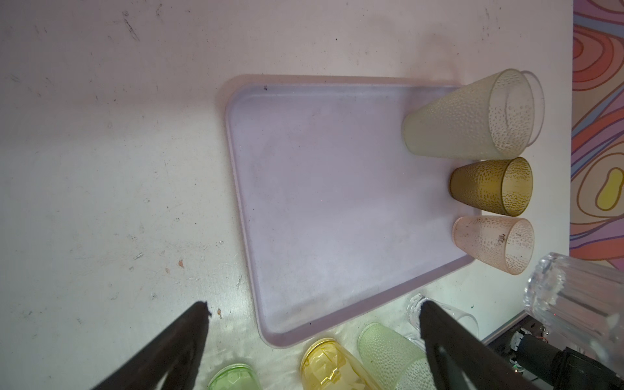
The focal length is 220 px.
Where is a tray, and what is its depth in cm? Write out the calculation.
Location: (349, 210)
Endpoints: (339, 84), (374, 307)
Size in the image = √((374 − 339)² + (307 − 84)²) = 226 px
Real size ≈ 27.3 cm
Distance from the camera = focal length × real size / size in the image = 220 × 27.3 / 226 = 26.6 cm
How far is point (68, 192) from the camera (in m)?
0.17
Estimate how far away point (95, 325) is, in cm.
18.9
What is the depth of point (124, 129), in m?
0.19
